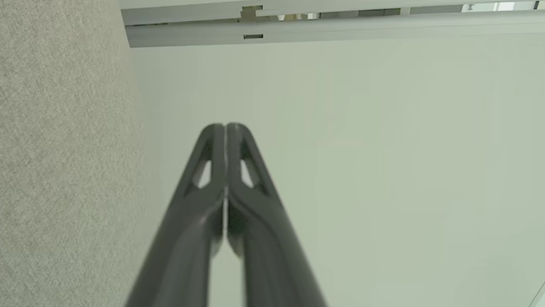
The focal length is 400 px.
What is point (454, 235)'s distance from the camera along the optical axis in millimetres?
1071

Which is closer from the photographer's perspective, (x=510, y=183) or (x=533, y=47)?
(x=533, y=47)

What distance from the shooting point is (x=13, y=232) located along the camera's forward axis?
0.203m

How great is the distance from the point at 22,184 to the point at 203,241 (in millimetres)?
188

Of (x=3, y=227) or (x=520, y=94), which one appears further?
(x=520, y=94)

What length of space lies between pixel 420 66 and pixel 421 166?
0.250m

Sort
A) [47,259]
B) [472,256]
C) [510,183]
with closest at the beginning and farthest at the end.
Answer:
[47,259] < [510,183] < [472,256]

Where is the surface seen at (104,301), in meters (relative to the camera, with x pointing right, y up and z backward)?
(-0.132, -0.118, -0.314)

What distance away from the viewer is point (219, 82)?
0.757 m

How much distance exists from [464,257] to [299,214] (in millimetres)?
462

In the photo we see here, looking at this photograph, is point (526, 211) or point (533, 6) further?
point (526, 211)

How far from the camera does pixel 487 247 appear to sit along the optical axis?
43.55 inches

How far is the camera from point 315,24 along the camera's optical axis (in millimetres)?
696

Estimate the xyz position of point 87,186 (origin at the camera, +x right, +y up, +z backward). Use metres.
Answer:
(-0.135, -0.025, -0.285)

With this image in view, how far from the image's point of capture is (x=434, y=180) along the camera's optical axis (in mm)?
946

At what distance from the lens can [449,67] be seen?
0.759 metres

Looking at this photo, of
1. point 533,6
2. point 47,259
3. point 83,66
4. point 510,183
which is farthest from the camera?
point 510,183

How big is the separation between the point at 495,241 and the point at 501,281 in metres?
0.184

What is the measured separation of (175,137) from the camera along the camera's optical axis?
2.757ft

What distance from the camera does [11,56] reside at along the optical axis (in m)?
0.195

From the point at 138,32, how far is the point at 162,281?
0.704m

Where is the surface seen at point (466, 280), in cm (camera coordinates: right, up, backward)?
(52.9, -34.3, -120.2)

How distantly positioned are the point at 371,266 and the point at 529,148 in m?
0.486
